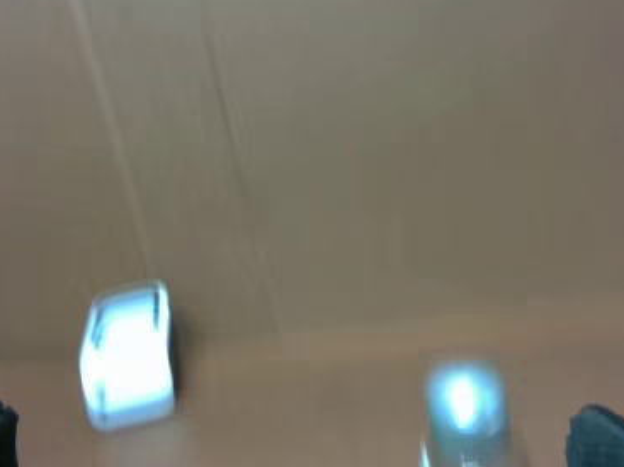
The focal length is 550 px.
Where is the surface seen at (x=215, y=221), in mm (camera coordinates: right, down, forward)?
(-113, -14, 641)

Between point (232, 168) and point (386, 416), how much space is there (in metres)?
0.312

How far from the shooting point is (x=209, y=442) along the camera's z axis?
0.488 meters

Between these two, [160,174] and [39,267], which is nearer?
[160,174]

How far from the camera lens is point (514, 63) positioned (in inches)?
21.27

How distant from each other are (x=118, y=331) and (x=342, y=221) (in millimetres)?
269

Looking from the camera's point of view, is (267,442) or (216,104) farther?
(216,104)

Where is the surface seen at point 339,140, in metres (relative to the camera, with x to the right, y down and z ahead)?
(0.029, -0.100, 0.589)

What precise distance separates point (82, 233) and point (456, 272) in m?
0.450

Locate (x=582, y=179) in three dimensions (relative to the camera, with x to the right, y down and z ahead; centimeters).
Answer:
(27.4, -5.5, 56.2)

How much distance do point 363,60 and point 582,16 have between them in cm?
21.0

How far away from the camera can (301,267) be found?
639 mm

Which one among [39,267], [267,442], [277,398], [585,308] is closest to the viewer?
[267,442]

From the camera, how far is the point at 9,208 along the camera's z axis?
68.6 cm

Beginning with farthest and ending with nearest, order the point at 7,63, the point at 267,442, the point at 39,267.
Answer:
the point at 39,267 → the point at 7,63 → the point at 267,442

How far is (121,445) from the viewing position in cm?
51.0

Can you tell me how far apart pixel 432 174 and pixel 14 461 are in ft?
1.749

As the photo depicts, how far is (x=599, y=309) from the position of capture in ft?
1.870

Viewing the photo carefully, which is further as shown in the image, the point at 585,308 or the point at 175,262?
the point at 175,262

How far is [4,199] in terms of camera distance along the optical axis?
68.3 cm

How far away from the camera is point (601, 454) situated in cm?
8.7

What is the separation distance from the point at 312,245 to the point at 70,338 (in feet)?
1.179

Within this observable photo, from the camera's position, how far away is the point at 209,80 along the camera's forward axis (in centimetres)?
59.2
